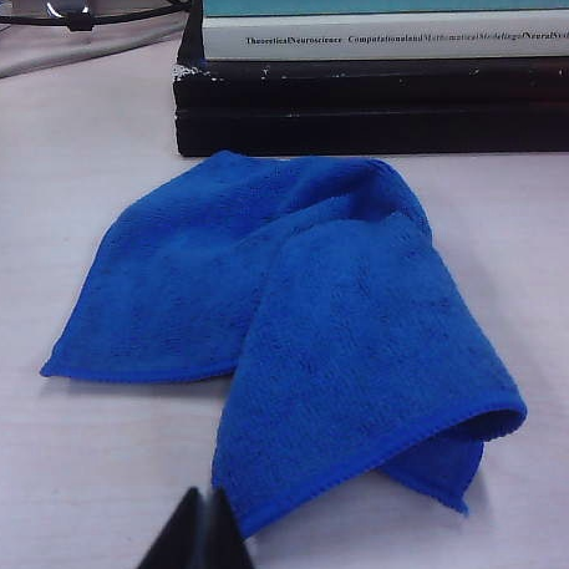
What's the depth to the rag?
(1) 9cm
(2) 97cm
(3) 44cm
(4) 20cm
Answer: 4
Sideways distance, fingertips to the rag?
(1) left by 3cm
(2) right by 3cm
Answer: 2
